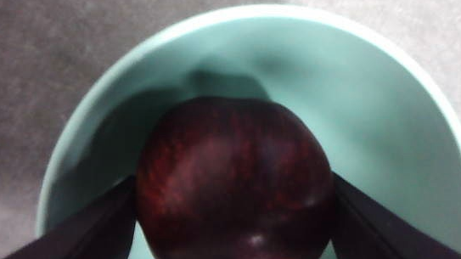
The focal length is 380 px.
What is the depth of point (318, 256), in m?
0.103
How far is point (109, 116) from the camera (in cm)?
11.0
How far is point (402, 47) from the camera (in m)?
0.167
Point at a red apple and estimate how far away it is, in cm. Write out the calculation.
Position in the image: (235, 195)
Edge pixels: (137, 196), (333, 196)
Size in the image = 333 - 137 = 196 px
Actual size ≈ 5.3 cm
Distance = focal length × actual size / size in the image = 380 × 5.3 / 196 = 10.3 cm
